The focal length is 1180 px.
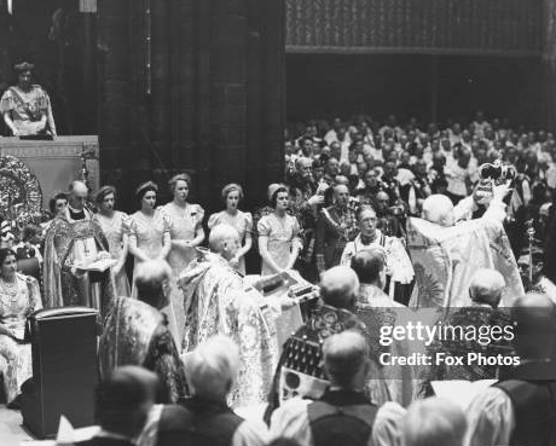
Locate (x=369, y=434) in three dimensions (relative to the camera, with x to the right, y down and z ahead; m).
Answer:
(0.34, 0.78, 4.32)

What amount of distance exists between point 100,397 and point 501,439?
1.65 metres

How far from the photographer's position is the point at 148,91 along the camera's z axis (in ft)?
39.8

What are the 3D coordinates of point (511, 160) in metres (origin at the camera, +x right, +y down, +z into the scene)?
(4.01, -1.08, 20.21)

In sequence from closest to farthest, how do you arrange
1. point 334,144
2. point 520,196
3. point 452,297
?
point 452,297 → point 520,196 → point 334,144

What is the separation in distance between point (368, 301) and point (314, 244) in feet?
14.1

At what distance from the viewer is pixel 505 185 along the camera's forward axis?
9.04 m

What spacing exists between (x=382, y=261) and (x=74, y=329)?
224 centimetres

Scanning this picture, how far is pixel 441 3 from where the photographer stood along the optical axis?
24.0 meters

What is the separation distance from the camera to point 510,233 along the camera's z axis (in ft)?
42.9

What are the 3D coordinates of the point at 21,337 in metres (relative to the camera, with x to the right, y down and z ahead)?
(-1.92, 0.86, 8.83)

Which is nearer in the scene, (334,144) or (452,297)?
(452,297)

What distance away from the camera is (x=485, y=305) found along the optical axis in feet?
20.8

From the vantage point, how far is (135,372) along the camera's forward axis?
3.94 metres

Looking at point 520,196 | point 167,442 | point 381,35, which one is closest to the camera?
point 167,442

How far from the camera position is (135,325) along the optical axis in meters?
5.99

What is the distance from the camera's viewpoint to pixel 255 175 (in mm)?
12729

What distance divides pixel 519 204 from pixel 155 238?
6.90m

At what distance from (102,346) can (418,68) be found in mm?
20091

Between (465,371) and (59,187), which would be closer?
(465,371)

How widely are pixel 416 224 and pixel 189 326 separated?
91.9 inches

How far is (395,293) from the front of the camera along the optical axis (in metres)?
10.5

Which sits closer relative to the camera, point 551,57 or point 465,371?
point 465,371
